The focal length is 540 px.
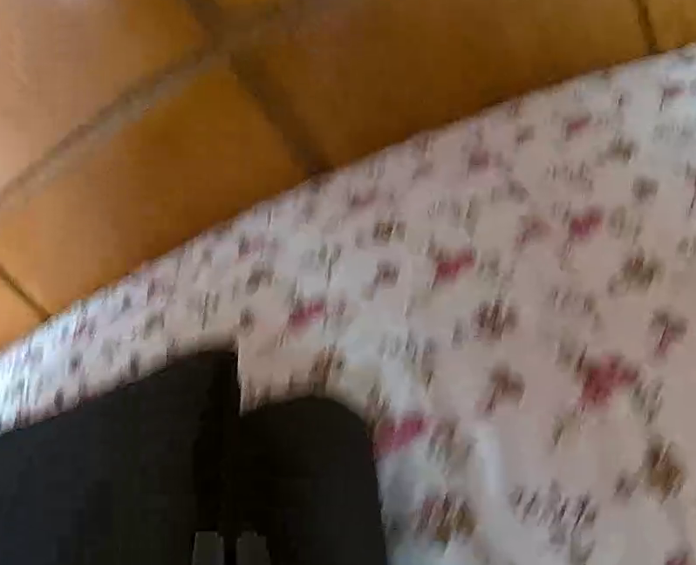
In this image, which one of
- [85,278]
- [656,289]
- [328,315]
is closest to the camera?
[656,289]

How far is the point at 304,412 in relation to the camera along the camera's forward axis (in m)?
0.216

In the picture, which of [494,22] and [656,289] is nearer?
[656,289]

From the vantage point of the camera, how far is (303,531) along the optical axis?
0.572ft

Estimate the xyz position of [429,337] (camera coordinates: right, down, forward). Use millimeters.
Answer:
(44, 28, 284)

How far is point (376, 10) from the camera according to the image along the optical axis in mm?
447

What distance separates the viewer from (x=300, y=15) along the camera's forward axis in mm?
446

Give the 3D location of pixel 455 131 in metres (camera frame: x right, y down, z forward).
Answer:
(0.097, -0.132, 0.450)

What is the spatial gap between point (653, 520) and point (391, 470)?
117mm

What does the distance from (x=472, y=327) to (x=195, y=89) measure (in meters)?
0.351

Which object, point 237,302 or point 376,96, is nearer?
point 237,302

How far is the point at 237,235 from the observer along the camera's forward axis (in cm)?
47.3

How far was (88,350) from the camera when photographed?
450 mm

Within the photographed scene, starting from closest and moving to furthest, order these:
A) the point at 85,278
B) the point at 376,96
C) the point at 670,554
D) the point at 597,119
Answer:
the point at 670,554, the point at 597,119, the point at 376,96, the point at 85,278

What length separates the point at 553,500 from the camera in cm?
18.5

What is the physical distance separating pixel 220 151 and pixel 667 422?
453 mm

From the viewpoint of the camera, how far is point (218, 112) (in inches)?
19.41

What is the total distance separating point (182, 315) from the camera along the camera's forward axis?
408mm

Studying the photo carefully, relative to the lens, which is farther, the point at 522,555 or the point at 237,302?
the point at 237,302

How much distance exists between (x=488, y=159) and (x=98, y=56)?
0.356 meters

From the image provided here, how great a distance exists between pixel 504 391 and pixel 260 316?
7.19 inches

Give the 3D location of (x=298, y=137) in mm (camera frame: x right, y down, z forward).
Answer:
(-42, -143, 515)

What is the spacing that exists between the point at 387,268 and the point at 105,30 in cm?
34.3
